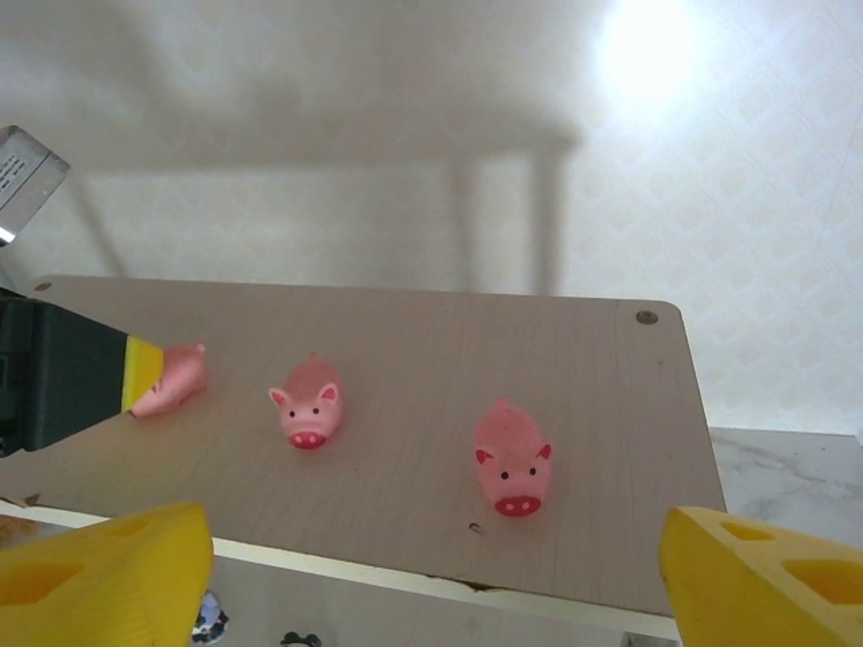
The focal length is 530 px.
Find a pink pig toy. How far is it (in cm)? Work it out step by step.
Position in the image: (514, 465)
Edge pixels: (513, 407), (513, 516)
Apparent size = 516 - 407 = 109 px
True size ≈ 4.5 cm
Distance = focal length × true size / apparent size = 530 × 4.5 / 109 = 21.9 cm
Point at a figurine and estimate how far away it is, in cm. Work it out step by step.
Position in the image: (184, 374)
Edge pixels: (157, 415), (200, 344)
Apparent size = √((200 - 157)² + (415 - 344)²) = 83 px
True size ≈ 4.5 cm
Distance = focal length × true size / apparent size = 530 × 4.5 / 83 = 28.7 cm
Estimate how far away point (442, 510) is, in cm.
22.3
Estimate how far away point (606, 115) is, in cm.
47.8
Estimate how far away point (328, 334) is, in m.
0.335
